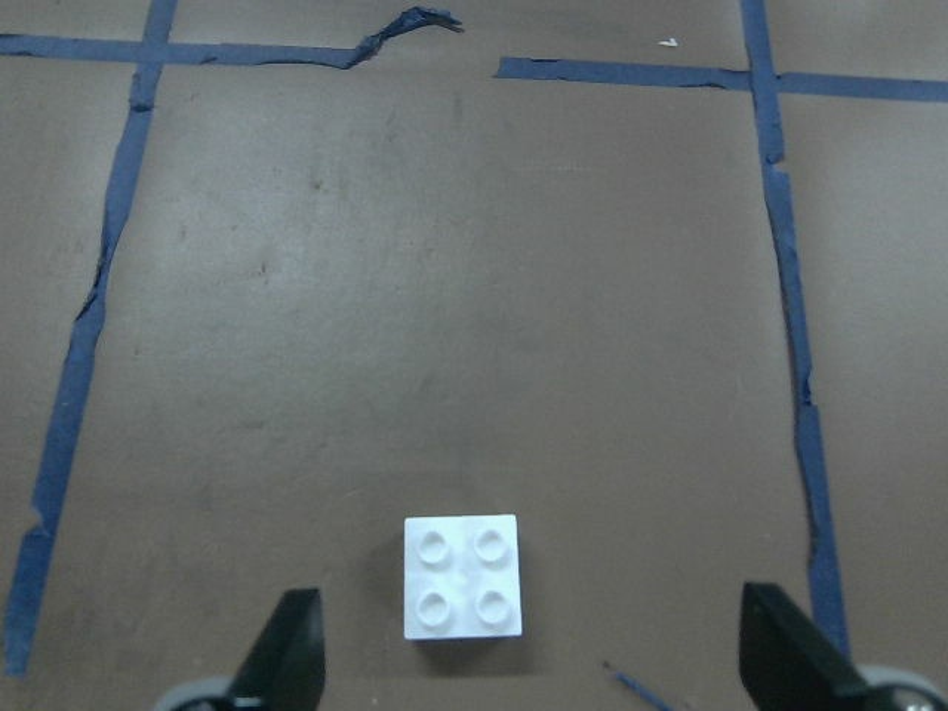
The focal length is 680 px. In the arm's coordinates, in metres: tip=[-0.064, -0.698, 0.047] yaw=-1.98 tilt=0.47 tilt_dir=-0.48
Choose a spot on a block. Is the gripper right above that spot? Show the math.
Block: at (462, 559)
Spot straight below the gripper: (519, 610)
Error right in the picture ≈ -0.015 m
Error up in the picture ≈ 0.014 m
Picture right, in the arm's axes = (cos(yaw), sin(yaw)) = (cos(-1.98), sin(-1.98)) = (-0.398, -0.917)
Picture up, in the arm's axes = (-sin(yaw), cos(yaw)) = (0.917, -0.398)
Move = error right × picture right + error up × picture up = -0.015 × (-0.398, -0.917) + 0.014 × (0.917, -0.398) = (0.019, 0.008) m
Target = tip + move = (-0.064, -0.698) + (0.019, 0.008) = (-0.045, -0.690) m
Distance to move = √(0.019² + 0.008²) = 0.021 m
Lined up (within 0.02 m)? 0.021 ≥ 0.02, so no
